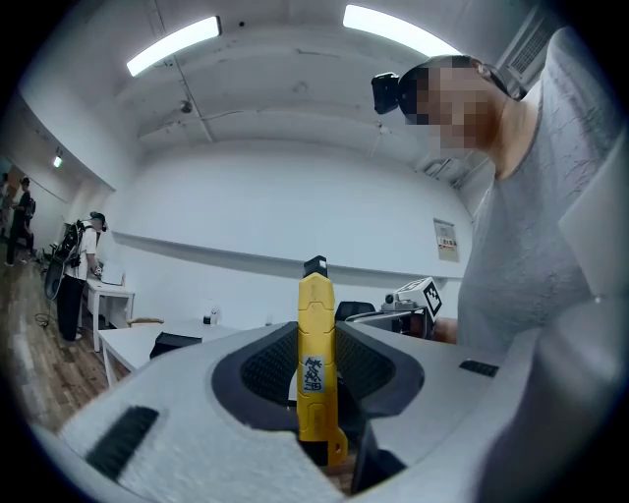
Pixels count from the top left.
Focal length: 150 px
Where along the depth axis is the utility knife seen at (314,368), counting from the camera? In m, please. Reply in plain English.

0.09 meters.

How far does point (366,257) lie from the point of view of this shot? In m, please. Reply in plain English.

Somewhere near 1.35 meters.

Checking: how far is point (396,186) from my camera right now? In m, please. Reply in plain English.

Around 1.63 meters.

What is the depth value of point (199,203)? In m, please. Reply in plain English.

1.38 meters, roughly.

